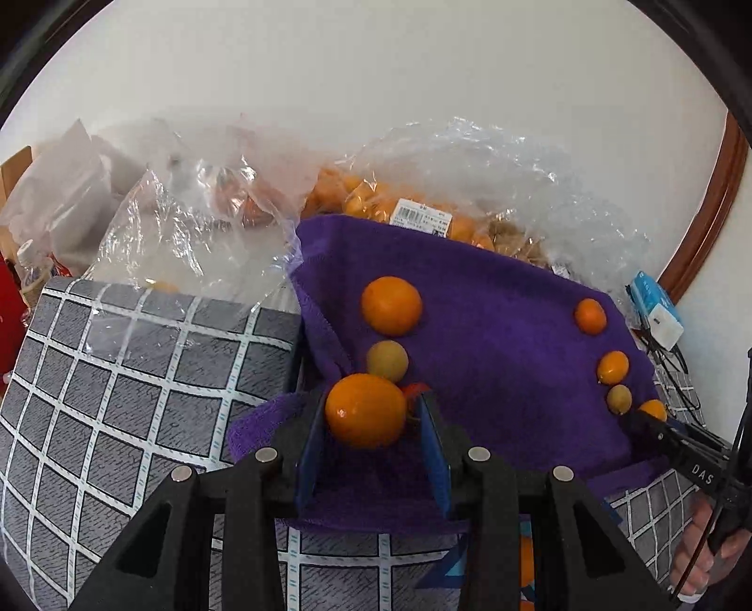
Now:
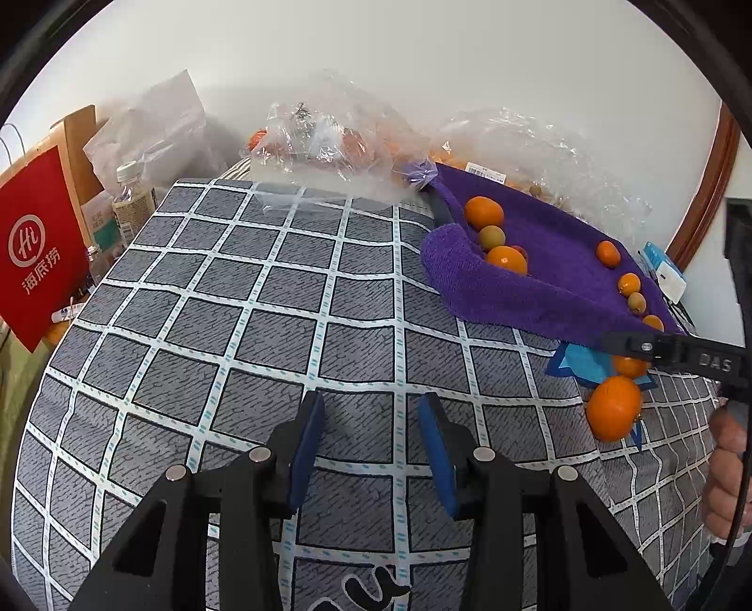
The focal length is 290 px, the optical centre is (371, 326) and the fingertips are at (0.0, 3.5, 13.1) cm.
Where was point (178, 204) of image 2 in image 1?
[42, 321]
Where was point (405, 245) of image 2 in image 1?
[239, 397]
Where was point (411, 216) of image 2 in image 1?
[272, 327]
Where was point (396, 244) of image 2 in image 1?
[227, 397]
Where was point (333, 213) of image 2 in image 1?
[168, 337]
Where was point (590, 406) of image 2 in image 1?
out of view
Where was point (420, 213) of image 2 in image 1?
[290, 314]
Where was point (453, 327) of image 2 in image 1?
[281, 538]
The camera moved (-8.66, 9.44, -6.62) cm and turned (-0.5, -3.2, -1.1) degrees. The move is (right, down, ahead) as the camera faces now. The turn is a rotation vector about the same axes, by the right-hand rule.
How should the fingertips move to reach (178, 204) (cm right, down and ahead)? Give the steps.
Match in image 1: (42, 321)
Lens distortion: too large to triangulate
Depth by eye ≈ 19.0 cm
Right of the camera ≈ -16.4 cm
Down from the camera ≈ -10.4 cm
Offset = (right, down, depth) - fingertips = (-16.4, -10.4, 19.0) - (0.0, 3.5, 13.1) = (-16.4, -13.9, 5.9) cm
Between the fingers? no
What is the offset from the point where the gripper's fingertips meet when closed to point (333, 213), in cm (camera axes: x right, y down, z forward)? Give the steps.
Match in image 1: (168, 337)
Lens distortion: too large to triangulate
Depth by eye ≈ 21.9 cm
Right of the camera ≈ -3.1 cm
Down from the camera ≈ -9.1 cm
Offset = (right, down, depth) - fingertips = (-3.1, -9.1, 21.9) - (0.0, 3.5, 13.1) = (-3.1, -12.6, 8.8) cm
Between the fingers? no
